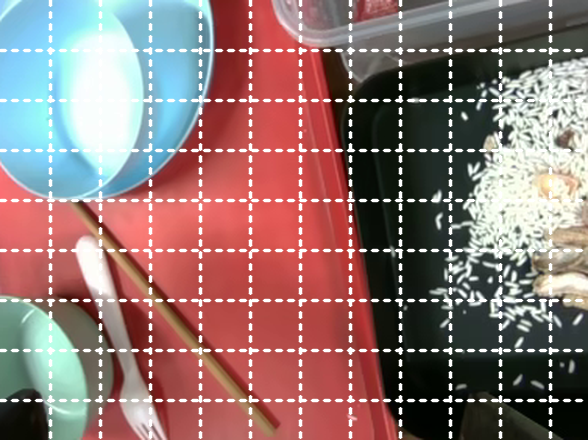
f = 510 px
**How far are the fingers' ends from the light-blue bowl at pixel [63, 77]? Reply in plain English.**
The fingertips are 311 mm from the light-blue bowl at pixel [63, 77].

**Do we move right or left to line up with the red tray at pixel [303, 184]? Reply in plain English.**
Looks like right.

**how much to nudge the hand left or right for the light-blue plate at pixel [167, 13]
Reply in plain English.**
Something like 53 mm left.

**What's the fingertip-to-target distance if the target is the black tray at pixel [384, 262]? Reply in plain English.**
roughly 202 mm

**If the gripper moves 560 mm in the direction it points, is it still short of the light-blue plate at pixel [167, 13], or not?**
nope

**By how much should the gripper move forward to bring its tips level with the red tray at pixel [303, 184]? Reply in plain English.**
About 212 mm along the axis.

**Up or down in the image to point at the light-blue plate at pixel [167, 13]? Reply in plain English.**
Up, in its own frame.

